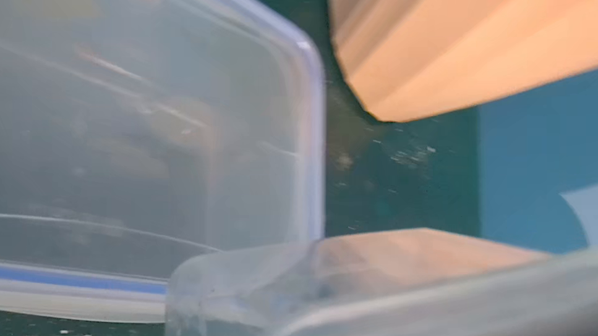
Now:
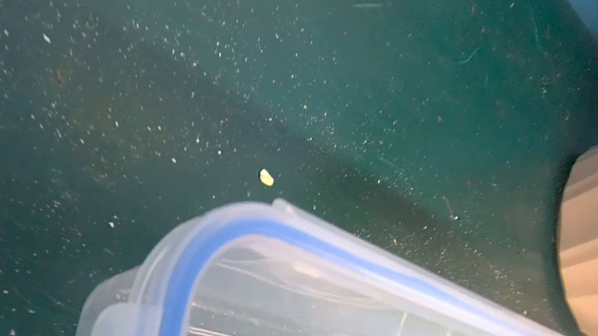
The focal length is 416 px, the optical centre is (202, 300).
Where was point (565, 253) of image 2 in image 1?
[336, 38]
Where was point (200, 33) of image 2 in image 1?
out of view
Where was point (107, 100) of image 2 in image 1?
out of view
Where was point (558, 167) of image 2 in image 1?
out of view
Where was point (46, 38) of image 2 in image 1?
out of view
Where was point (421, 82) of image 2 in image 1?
out of view
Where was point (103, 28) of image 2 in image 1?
out of view
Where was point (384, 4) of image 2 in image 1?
out of view
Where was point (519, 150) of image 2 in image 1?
out of view
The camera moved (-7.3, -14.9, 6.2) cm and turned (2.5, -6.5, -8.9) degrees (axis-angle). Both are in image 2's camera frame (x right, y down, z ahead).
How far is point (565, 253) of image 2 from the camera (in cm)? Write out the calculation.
Match in image 1: (336, 38)
Lens distortion: small, but non-square pixels can throw off triangulation
Estimated depth ≈ 30.8 cm
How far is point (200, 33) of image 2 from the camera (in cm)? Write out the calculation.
Match in image 1: out of view, so can't triangulate
Estimated depth ≈ 16.8 cm
